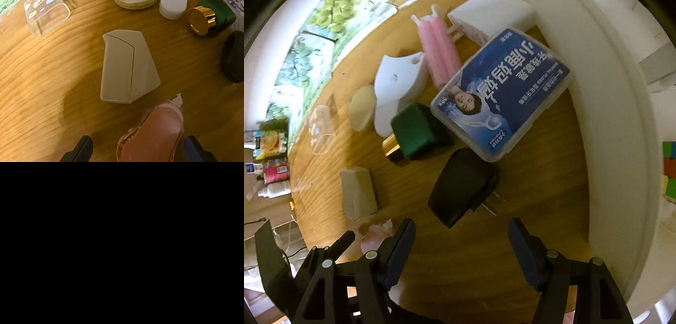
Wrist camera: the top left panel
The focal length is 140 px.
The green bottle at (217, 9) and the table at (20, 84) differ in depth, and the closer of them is the green bottle.
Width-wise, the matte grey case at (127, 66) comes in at 4.1 cm.
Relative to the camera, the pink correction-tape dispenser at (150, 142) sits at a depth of 10.8 cm.
